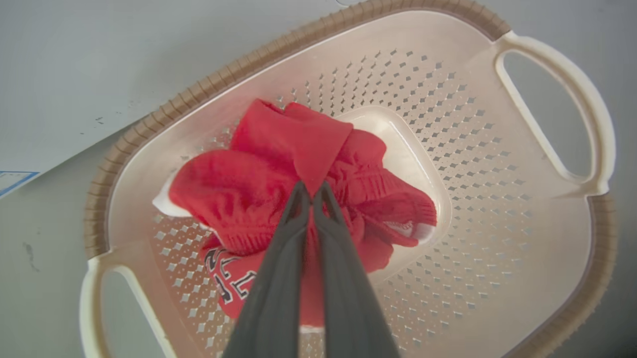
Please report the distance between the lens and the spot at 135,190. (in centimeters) 15.3
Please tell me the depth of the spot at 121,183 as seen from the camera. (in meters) 0.141
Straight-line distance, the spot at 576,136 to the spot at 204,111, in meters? 0.421
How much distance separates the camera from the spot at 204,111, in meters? 0.159
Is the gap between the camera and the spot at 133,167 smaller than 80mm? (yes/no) No.
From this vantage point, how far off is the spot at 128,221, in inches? 5.9
